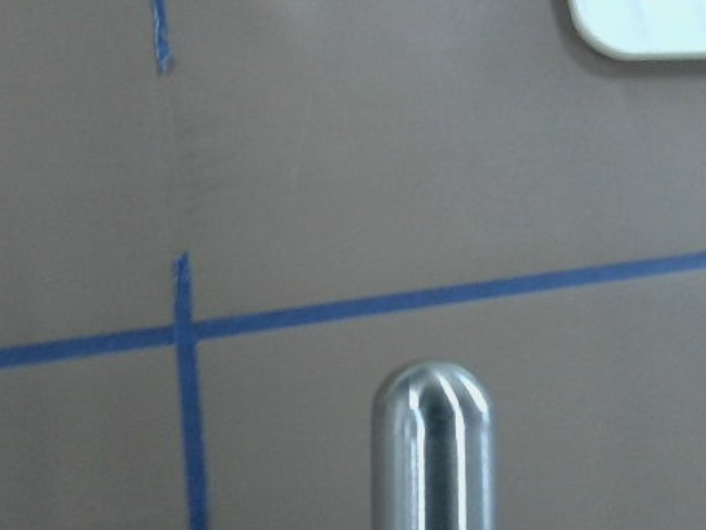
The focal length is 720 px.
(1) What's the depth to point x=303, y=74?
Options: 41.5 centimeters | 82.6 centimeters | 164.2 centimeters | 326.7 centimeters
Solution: 41.5 centimeters
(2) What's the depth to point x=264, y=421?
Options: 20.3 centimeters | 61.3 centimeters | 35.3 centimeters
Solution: 35.3 centimeters
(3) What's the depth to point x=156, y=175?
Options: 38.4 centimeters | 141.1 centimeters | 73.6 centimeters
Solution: 38.4 centimeters
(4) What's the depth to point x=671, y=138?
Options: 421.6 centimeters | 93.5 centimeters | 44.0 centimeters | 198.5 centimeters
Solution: 44.0 centimeters
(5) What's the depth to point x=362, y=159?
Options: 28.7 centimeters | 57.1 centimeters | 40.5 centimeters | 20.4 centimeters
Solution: 40.5 centimeters
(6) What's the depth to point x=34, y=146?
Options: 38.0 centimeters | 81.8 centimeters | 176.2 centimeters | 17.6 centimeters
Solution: 38.0 centimeters
